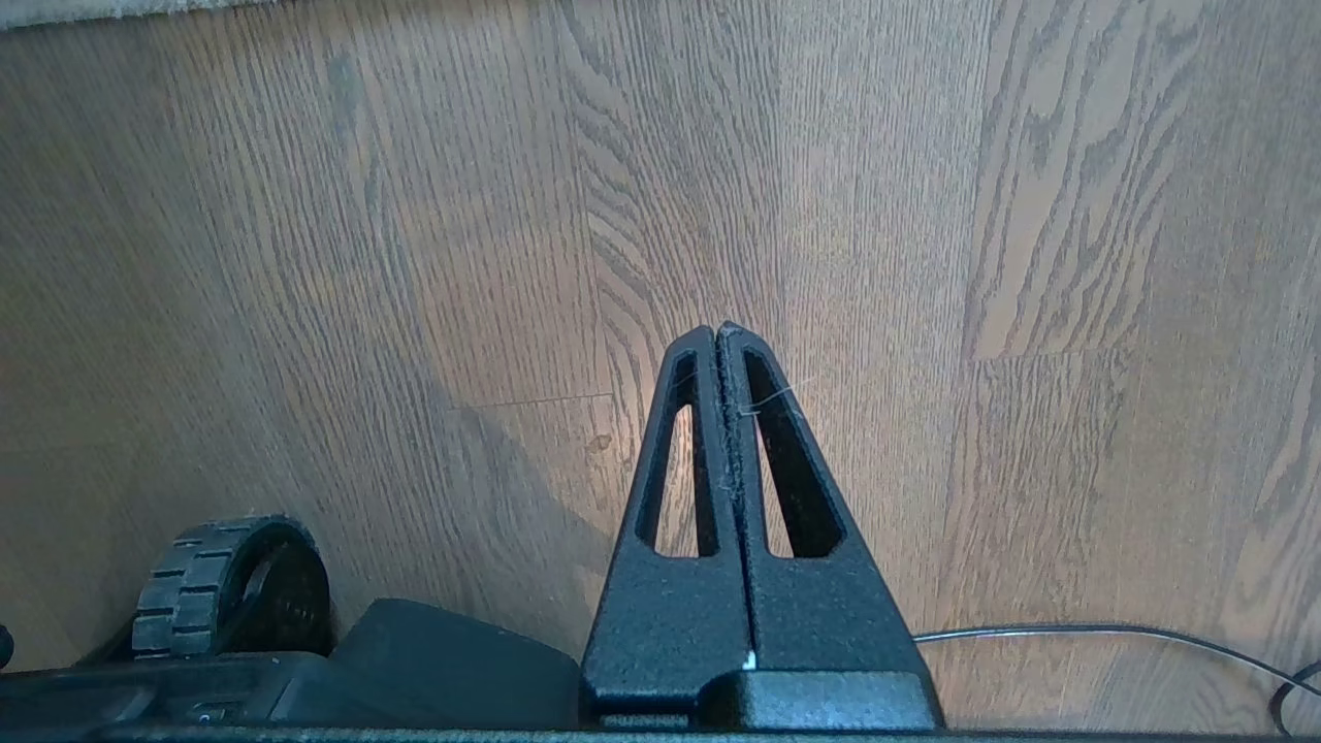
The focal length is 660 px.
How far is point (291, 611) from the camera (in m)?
0.488
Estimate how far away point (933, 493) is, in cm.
51.1
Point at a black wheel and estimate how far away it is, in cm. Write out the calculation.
Location: (235, 591)
Edges: (142, 589), (327, 583)
Size in the image = √((327 − 142)² + (589 − 583)²) = 185 px
True size ≈ 12.5 cm
Distance from the camera = focal length × true size ÷ size in the image = 660 × 12.5 ÷ 185 = 44.6 cm
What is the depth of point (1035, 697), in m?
0.600
